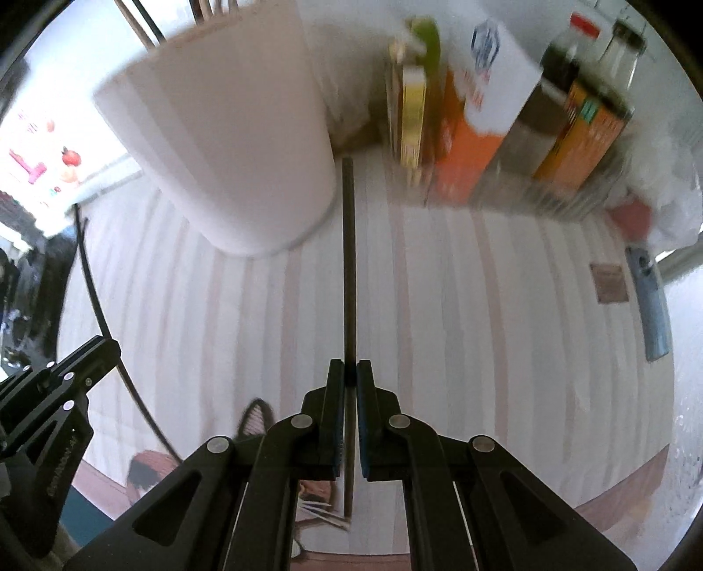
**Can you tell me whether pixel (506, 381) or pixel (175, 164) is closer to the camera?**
pixel (175, 164)

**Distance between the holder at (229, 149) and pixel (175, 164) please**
about 4.0 centimeters

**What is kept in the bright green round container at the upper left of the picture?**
The round container at the upper left is white rather than bright green, and it has several thin sticks in it.

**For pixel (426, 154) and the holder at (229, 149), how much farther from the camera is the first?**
about 9.0 centimeters

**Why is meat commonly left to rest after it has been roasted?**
To help it retain its juices

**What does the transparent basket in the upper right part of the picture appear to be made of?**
The basket appears to be made of clear plastic.

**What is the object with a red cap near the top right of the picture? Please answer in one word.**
Bottle

